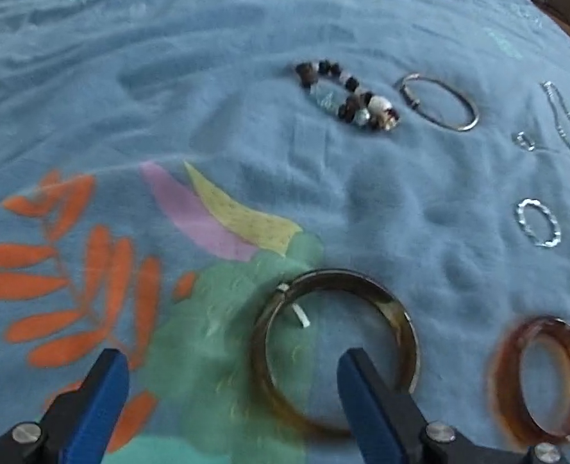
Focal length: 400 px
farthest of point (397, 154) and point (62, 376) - point (397, 154)
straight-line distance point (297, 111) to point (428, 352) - 162 mm
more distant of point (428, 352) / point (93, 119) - point (93, 119)
